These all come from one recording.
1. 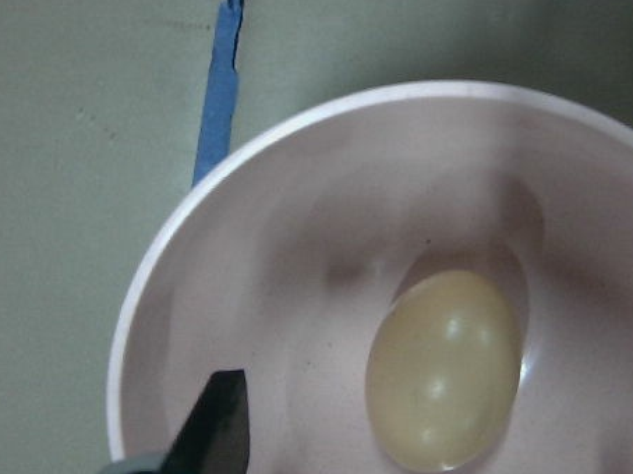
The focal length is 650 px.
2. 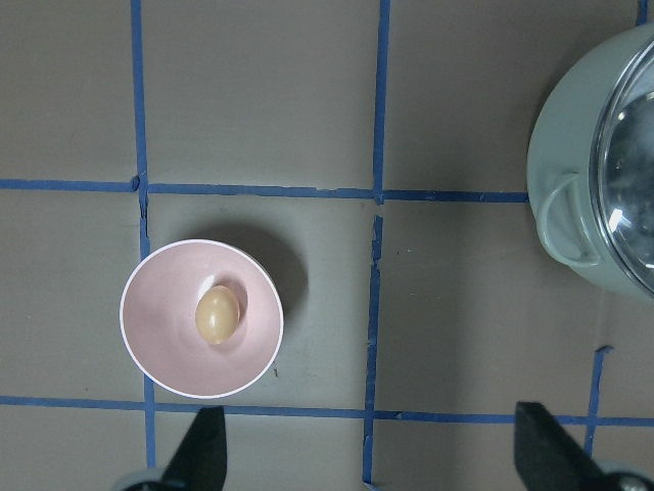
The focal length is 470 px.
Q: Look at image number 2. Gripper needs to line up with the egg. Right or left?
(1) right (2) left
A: 2
